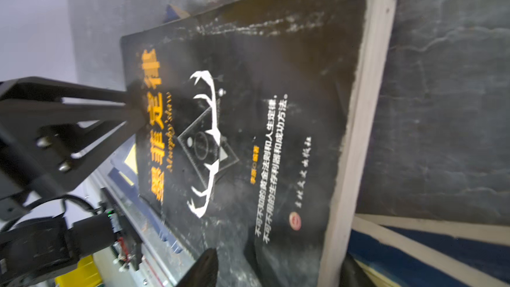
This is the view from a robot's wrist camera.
Input: Does the TCP fall short of the black book after 0.5 inches along its heading? Answer yes or no.
Output: yes
Input: Tell me the horizontal and vertical moves to align the end effector with the black book. No need to be exact.
Output: left 0 inches, up 3 inches
